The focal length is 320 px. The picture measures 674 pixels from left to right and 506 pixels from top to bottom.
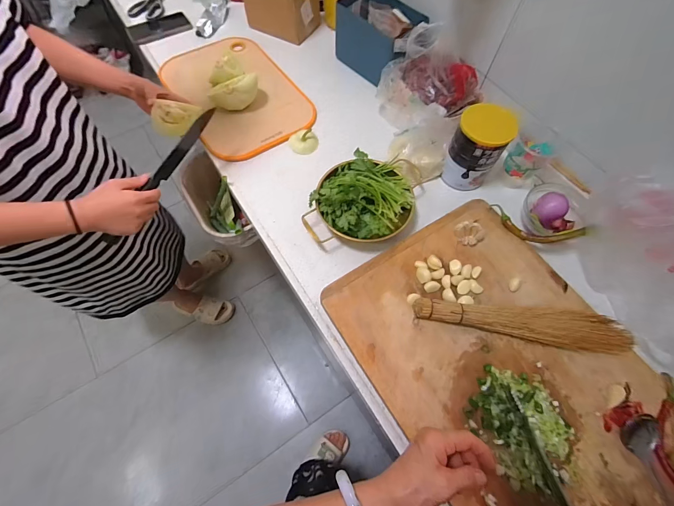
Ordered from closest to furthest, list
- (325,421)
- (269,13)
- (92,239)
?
(92,239) < (269,13) < (325,421)

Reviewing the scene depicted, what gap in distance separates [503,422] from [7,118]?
0.88 metres

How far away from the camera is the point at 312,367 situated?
4.132ft

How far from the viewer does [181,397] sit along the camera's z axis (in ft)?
4.04

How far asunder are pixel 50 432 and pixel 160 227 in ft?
2.98

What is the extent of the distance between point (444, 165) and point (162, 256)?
803 mm

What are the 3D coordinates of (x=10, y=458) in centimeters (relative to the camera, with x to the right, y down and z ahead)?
(-111.6, 70.4, 110.6)

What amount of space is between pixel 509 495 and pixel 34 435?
151.4 centimetres

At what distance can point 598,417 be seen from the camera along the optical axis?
0.50 m

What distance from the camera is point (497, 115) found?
0.56 metres

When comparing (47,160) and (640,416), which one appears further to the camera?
(47,160)

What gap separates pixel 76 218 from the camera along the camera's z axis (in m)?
0.50

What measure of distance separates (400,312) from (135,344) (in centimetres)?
124.6

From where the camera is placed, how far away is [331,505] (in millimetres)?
330

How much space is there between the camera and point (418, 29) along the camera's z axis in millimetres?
612

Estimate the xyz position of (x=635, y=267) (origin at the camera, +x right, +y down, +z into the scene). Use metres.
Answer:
(0.501, 0.025, 0.542)

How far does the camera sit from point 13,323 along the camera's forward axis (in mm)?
1306

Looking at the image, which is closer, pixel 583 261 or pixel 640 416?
pixel 640 416

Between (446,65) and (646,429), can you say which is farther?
(446,65)

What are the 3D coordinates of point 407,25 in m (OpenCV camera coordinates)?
(0.158, -0.514, 0.730)

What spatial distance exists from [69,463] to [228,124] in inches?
50.92

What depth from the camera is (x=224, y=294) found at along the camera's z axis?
1.41 metres

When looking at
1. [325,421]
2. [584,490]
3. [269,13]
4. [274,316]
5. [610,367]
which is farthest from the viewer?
[274,316]
